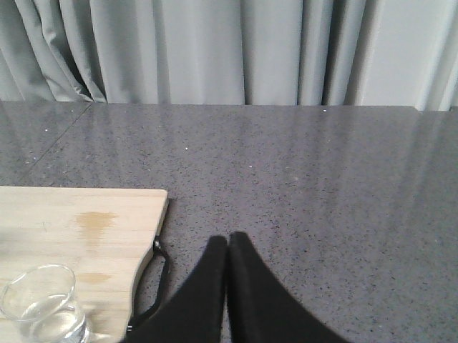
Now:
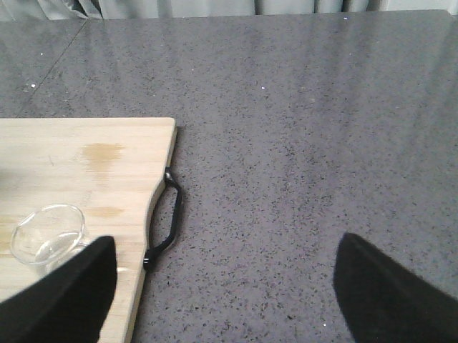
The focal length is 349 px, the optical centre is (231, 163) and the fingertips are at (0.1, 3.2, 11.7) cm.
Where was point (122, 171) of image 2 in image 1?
[112, 239]
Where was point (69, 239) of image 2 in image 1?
[57, 301]
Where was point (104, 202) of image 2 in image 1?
[93, 268]
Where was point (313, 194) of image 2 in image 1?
[296, 266]
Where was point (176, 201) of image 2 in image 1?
[163, 270]
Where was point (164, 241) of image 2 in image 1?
[149, 310]
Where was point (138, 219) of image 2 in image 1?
[125, 285]
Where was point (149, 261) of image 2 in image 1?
[132, 329]
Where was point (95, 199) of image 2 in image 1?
[84, 265]
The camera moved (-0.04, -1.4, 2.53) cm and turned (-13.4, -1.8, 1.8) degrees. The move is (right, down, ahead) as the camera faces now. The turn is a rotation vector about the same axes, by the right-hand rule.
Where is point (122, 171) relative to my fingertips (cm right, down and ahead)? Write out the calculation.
In image 1: (112, 239)
Lens distortion: small, but the shift is too small to rely on once the turn is undone
Estimated depth ≈ 36.1 cm
Right of the camera = (x − centre x) × depth / focal length = (122 − 231) × 36.1 / 349 = -11.3 cm
Down from the camera = (y − centre y) × depth / focal length = (171 − 163) × 36.1 / 349 = 0.8 cm
Offset = (right, down, depth) − fingertips = (-11.3, 0.8, 36.1) − (0.1, 3.2, 11.7) = (-11.4, -2.4, 24.4) cm
Is that point where the fingertips would close? no
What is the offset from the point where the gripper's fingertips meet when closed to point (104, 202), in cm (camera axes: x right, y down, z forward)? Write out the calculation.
In image 1: (93, 268)
Lens distortion: small, but the shift is too small to rely on once the turn is undone
Estimated depth ≈ 33.2 cm
Right of the camera = (x − centre x) × depth / focal length = (104 − 231) × 33.2 / 349 = -12.1 cm
Down from the camera = (y − centre y) × depth / focal length = (202 − 163) × 33.2 / 349 = 3.7 cm
Offset = (right, down, depth) − fingertips = (-12.1, 3.7, 33.2) − (0.1, 3.2, 11.7) = (-12.2, 0.5, 21.5) cm
Is that point where the fingertips would close? no
